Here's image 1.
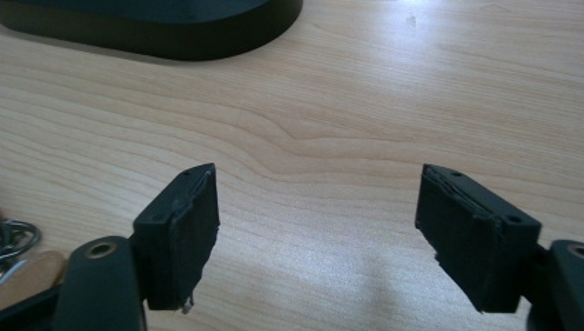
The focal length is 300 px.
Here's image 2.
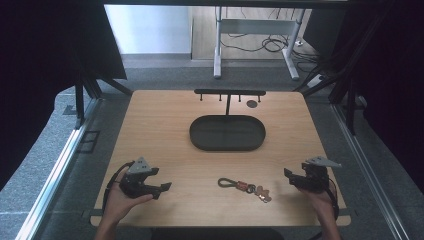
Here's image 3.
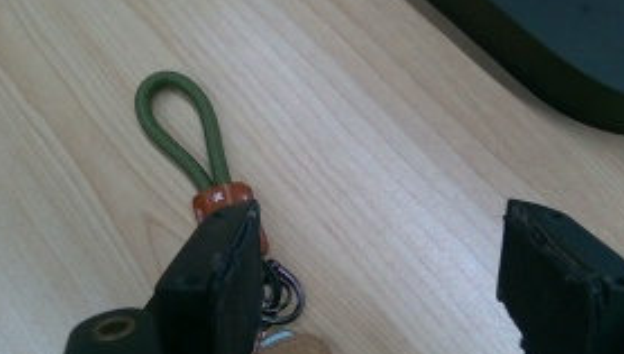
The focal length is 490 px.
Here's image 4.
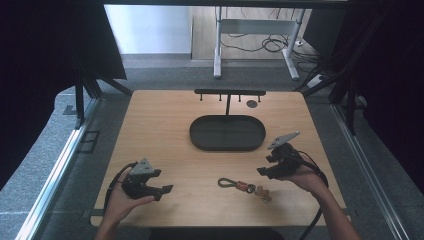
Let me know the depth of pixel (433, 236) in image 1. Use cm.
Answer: 9.0 cm
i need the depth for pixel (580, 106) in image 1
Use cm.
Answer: 17.5 cm
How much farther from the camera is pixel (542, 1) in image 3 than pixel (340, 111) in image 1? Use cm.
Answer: 4.8 cm
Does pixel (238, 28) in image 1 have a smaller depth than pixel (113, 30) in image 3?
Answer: yes
